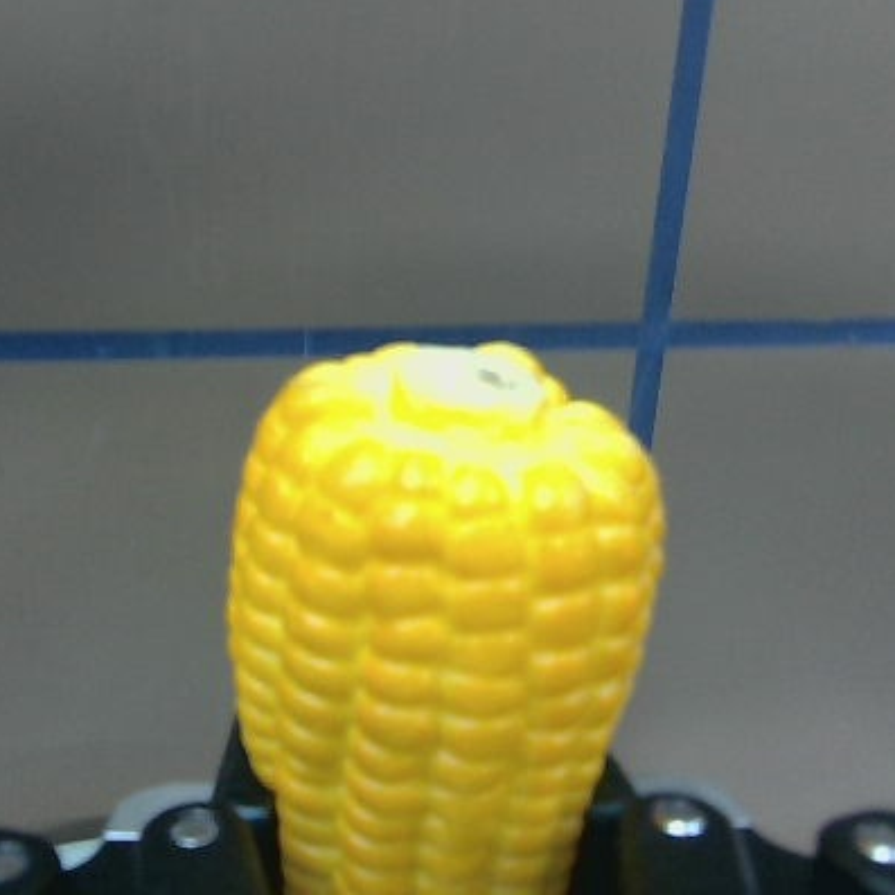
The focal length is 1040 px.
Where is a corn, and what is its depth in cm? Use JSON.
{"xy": [449, 539], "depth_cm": 10.2}
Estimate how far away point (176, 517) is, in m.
0.345
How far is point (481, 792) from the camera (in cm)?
10.8
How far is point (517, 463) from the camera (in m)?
0.106
